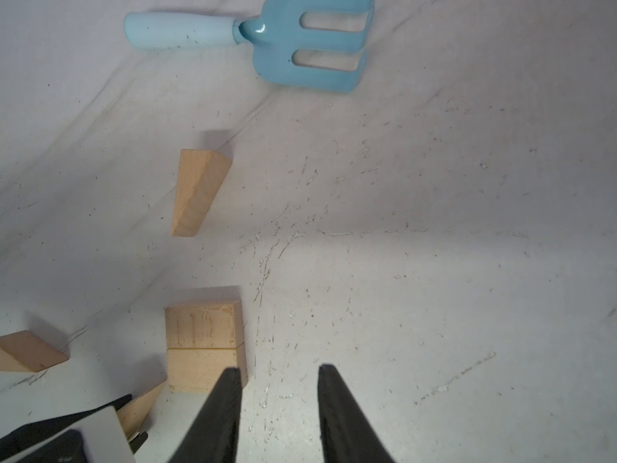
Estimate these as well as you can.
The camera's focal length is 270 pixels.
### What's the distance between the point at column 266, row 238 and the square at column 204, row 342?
8.7 centimetres

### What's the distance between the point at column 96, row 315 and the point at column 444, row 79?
33.9 centimetres

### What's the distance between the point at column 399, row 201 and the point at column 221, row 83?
17.1 centimetres

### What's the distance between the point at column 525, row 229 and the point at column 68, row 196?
38.3 centimetres

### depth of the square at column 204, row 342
19.6 centimetres

